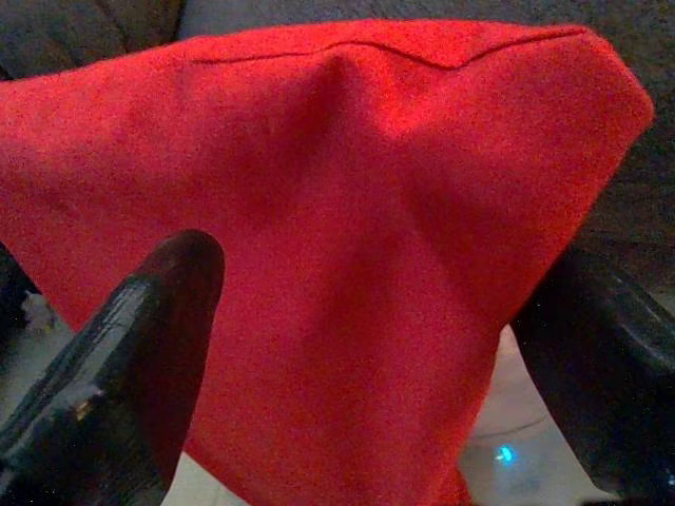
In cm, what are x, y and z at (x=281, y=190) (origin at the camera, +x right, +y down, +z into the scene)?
(-1.4, -1.3, 10.8)

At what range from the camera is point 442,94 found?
0.072m

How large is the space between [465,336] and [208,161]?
0.076 meters

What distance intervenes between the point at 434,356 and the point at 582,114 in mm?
57

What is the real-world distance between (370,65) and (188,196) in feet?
0.219

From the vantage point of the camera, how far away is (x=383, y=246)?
0.097 meters

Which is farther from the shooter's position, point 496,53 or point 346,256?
point 346,256

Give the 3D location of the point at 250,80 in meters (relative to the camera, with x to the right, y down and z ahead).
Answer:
(-0.020, -0.036, 0.096)

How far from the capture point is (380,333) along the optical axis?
4.26 inches

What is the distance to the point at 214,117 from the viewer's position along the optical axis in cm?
10.5

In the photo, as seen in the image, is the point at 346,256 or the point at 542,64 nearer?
the point at 542,64

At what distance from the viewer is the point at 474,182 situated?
7.0cm

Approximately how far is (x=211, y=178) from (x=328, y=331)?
53 mm

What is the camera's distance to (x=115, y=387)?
0.183 ft

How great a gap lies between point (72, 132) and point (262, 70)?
0.077 metres

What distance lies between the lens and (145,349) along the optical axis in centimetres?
6.2

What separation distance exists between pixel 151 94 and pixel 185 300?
0.231 ft

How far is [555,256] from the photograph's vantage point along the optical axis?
74 millimetres

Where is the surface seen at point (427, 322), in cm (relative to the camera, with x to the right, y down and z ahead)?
(2.0, 1.8, 9.5)

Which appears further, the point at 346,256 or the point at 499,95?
the point at 346,256

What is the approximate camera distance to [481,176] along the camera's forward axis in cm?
6.9
